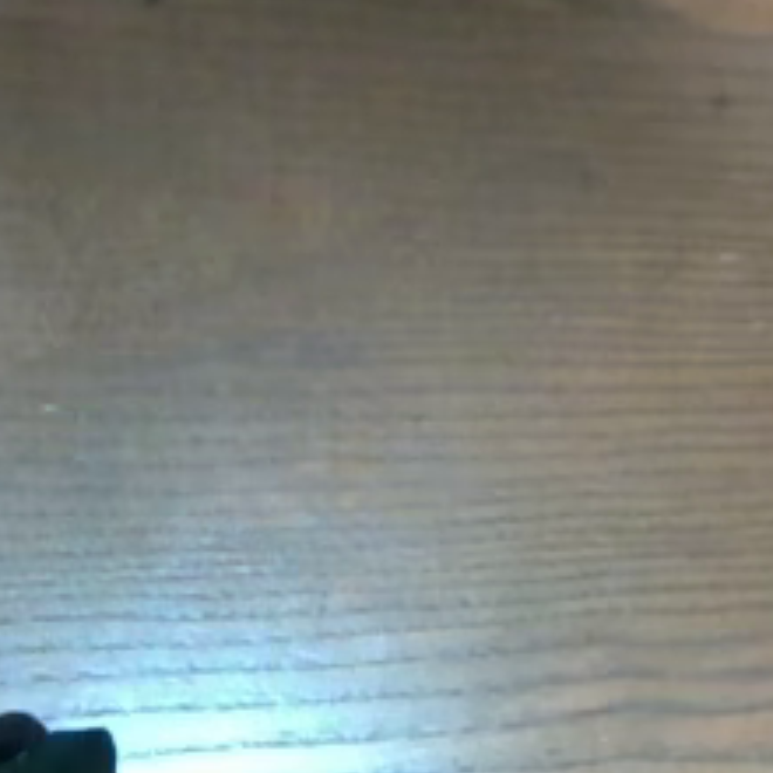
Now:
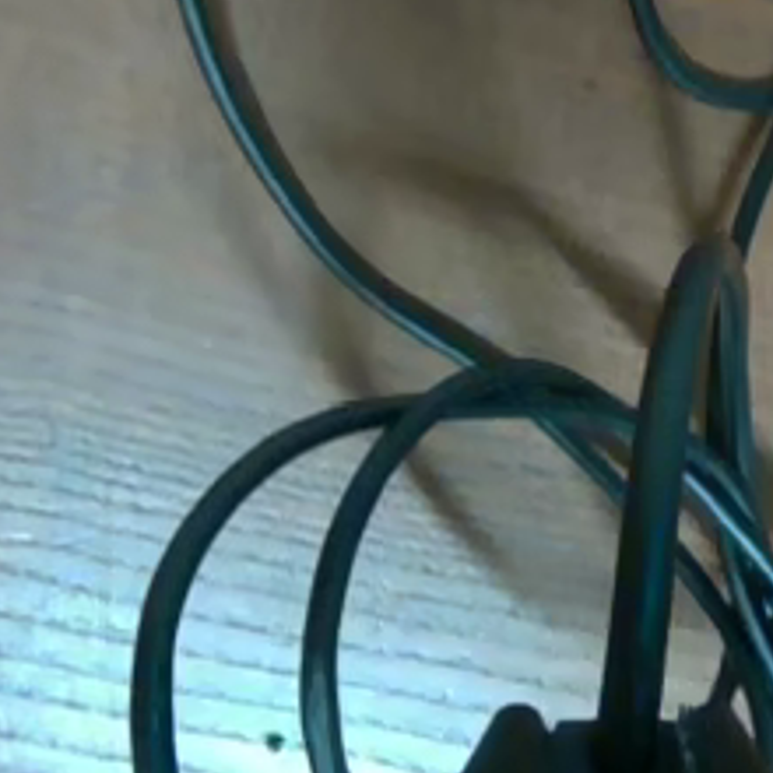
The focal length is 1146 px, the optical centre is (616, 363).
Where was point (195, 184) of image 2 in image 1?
out of view
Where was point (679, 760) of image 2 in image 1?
on the gripper
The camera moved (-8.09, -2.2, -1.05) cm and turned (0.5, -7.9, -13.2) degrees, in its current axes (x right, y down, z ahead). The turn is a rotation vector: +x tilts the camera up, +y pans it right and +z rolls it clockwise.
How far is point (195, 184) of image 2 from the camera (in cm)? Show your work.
Match in image 1: out of view, so can't triangulate
Estimated depth ≈ 20.8 cm
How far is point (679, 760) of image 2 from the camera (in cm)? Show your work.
Match in image 1: it moves with the camera, so can't triangulate
Estimated depth ≈ 8.1 cm
